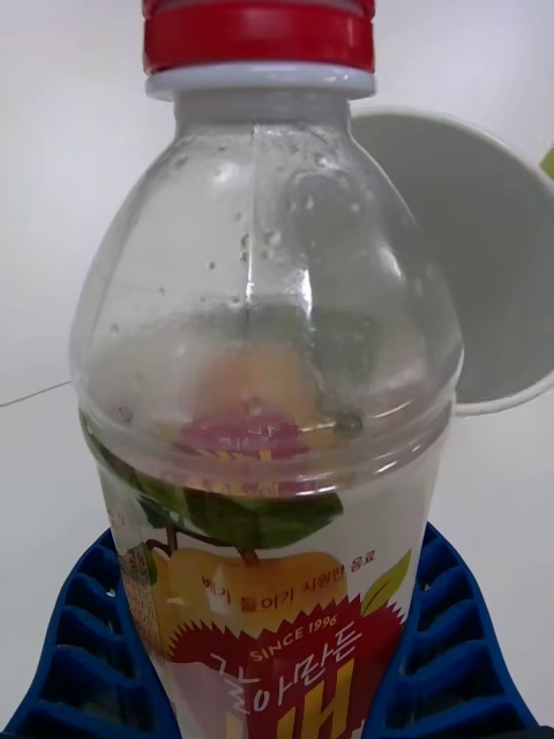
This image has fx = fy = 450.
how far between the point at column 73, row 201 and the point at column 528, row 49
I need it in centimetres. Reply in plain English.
Approximately 69.9 centimeters.
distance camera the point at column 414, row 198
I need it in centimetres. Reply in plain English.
34.8 centimeters, roughly.
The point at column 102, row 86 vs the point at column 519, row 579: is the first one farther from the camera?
yes
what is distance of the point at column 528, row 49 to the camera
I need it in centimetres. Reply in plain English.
Depth: 68.0 centimeters.
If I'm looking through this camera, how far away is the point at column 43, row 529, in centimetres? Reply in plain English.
About 38.9 centimeters from the camera.
